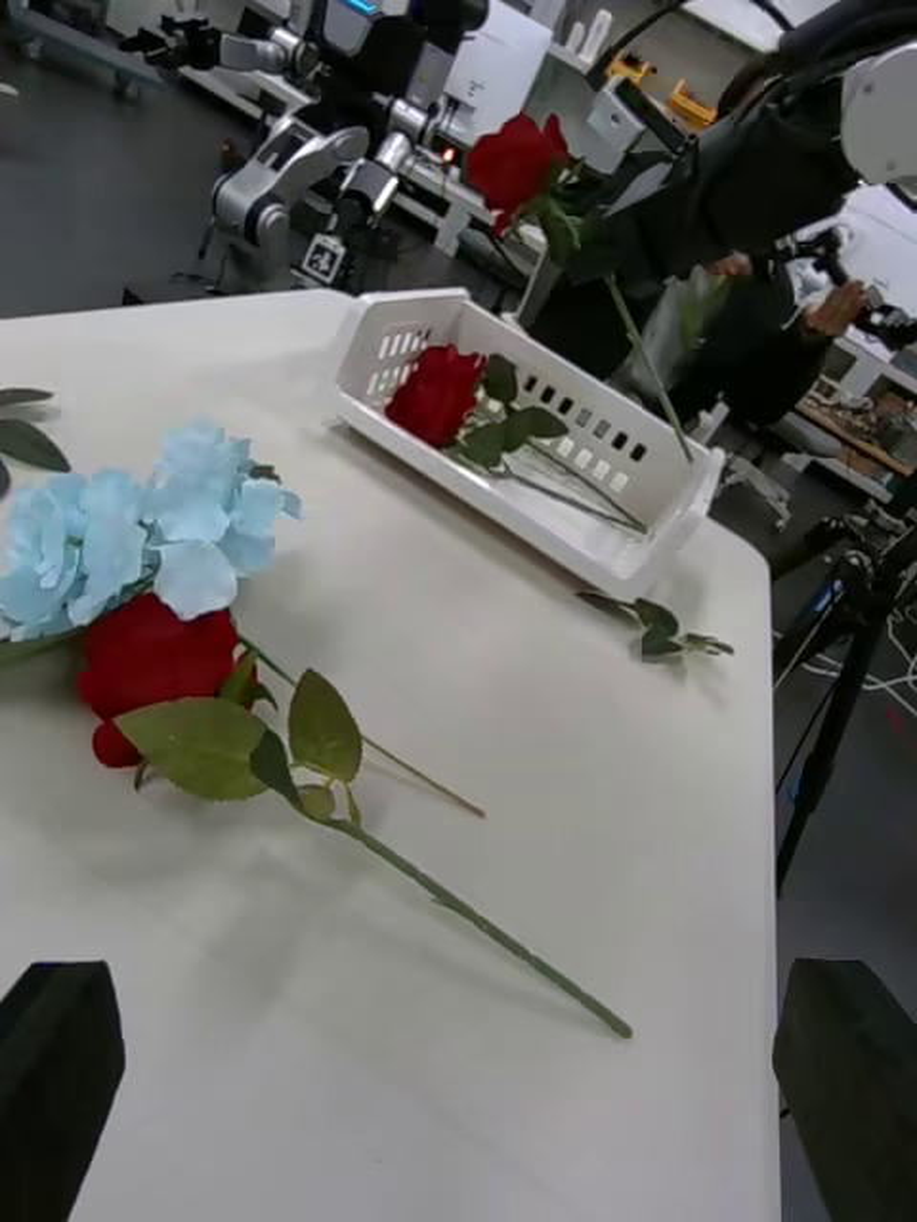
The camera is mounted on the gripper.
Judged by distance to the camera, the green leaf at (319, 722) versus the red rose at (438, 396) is closer.
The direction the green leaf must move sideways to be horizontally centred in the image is right.
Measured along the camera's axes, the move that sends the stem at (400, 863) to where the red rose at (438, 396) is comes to 1.1 cm to the right, 32.1 cm up and 35.0 cm forward.
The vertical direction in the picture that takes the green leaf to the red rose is up.
